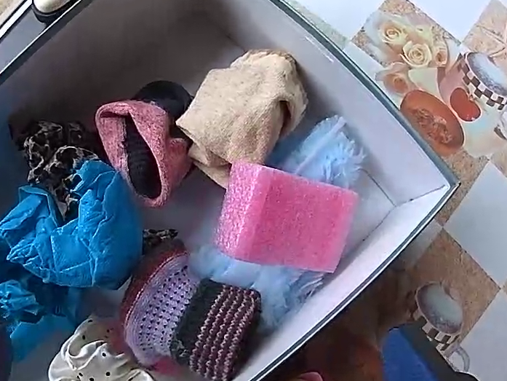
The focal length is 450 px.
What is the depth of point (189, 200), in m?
0.291
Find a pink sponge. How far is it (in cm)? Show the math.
Pixel: (281, 218)
Edge pixels: (275, 263), (296, 176)
Apparent span = sqrt((296 - 275)^2 + (263 - 176)^2) = 89 px
Real span: about 4.4 cm
Depth = focal length * real span / apparent span = 450 * 4.4 / 89 = 22.2 cm
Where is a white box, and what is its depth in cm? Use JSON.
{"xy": [180, 11], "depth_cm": 29.5}
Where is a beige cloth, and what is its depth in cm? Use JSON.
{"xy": [244, 105], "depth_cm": 22.7}
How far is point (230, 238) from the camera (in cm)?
21.2
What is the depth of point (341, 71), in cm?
20.8
